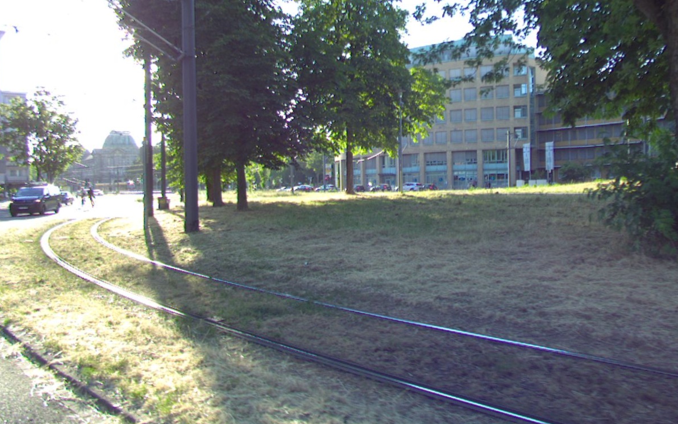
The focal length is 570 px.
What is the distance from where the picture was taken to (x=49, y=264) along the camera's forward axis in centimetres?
1265

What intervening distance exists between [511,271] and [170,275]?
588 cm

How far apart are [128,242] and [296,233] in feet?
18.8

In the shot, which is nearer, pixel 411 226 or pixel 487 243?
pixel 487 243

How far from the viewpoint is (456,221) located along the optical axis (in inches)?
583

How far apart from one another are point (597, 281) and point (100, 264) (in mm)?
9903

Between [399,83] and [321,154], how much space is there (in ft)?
40.3

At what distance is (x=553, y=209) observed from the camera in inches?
603

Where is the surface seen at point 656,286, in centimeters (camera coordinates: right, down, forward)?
(368, 84, 636)

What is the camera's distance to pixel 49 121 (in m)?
72.0

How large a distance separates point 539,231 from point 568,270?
4.36 meters

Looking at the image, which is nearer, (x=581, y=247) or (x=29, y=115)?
(x=581, y=247)

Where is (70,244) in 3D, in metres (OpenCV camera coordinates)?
(-7.82, 0.91, 17.29)

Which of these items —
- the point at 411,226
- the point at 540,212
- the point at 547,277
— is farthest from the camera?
the point at 540,212

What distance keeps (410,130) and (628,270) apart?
28777mm

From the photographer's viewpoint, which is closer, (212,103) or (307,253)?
(307,253)

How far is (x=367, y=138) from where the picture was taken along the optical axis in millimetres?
33030

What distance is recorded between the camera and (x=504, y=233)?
1146 cm

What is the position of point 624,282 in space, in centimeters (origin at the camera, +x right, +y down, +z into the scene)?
(347, 83, 668)

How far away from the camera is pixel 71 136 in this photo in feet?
235

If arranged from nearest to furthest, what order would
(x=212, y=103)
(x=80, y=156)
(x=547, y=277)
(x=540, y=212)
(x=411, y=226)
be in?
(x=547, y=277)
(x=411, y=226)
(x=540, y=212)
(x=212, y=103)
(x=80, y=156)

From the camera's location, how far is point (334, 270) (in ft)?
30.6

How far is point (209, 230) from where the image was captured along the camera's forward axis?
17.6 meters
